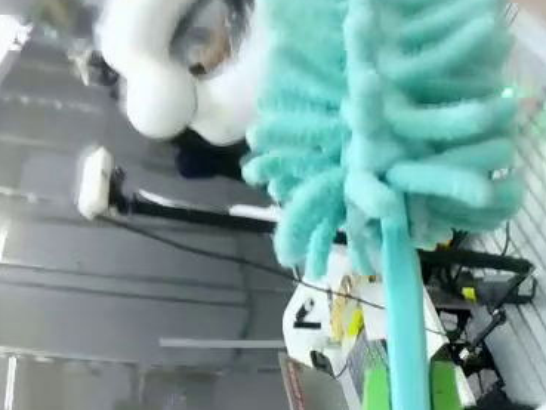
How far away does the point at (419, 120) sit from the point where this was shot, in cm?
12.9 cm
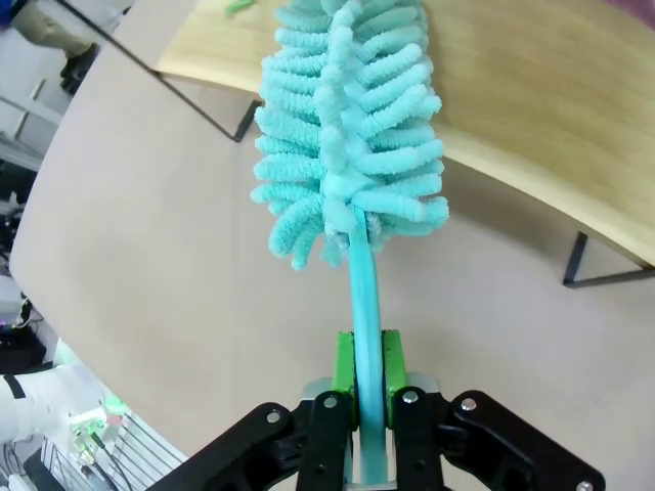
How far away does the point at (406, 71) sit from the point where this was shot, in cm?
13.3 cm
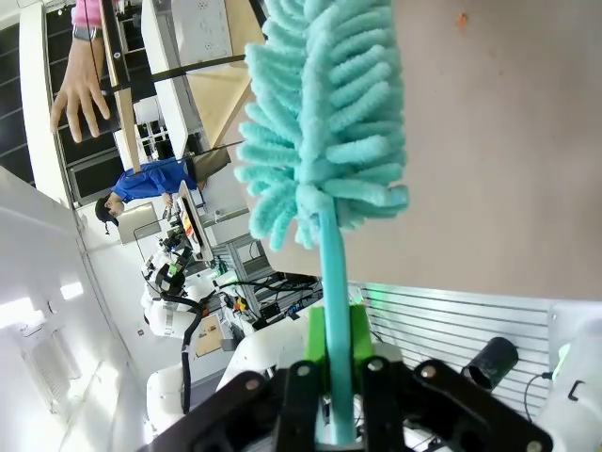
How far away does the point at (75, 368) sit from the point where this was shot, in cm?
295.4 cm
